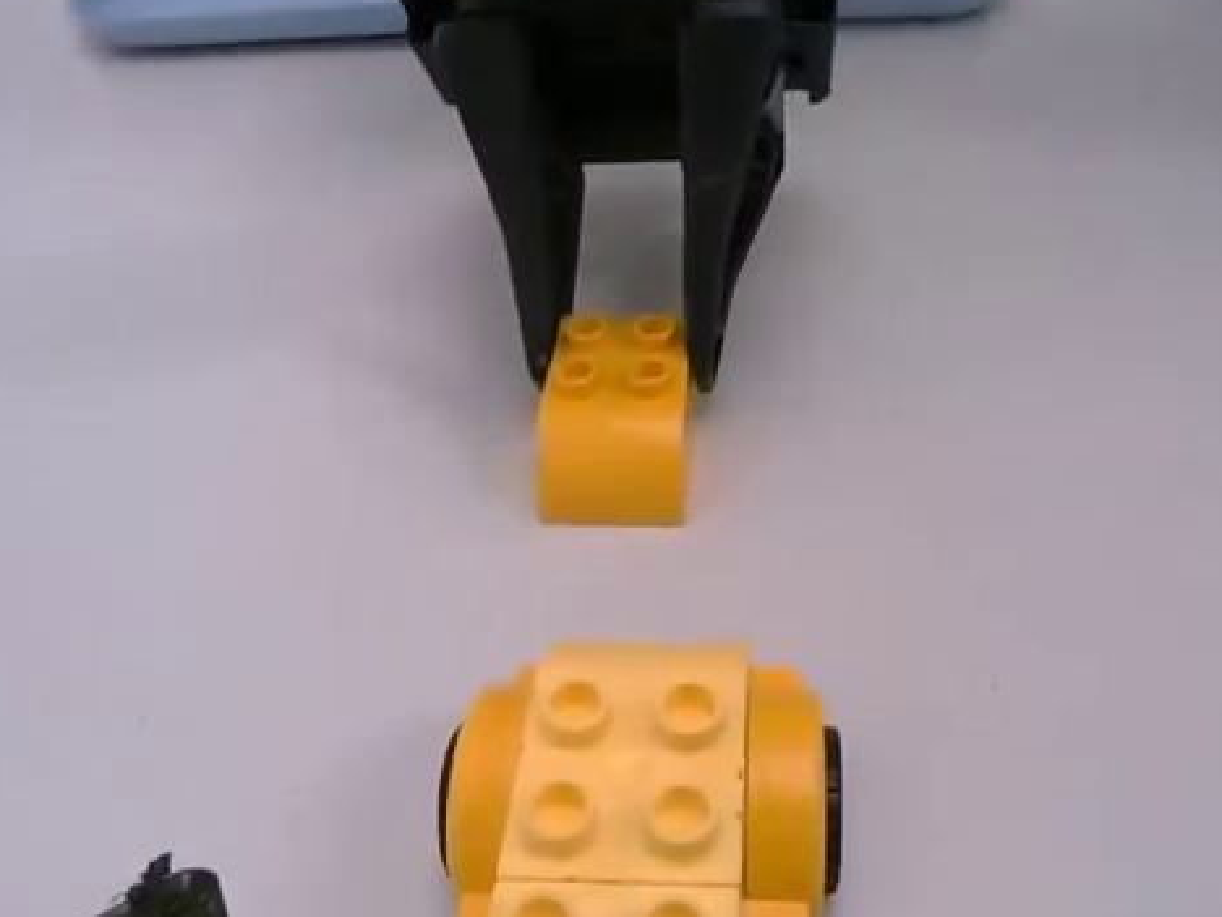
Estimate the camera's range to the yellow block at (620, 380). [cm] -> 22.3 centimetres, roughly.
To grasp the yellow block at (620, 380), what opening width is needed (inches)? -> The yellow block at (620, 380): about 1.2 inches.
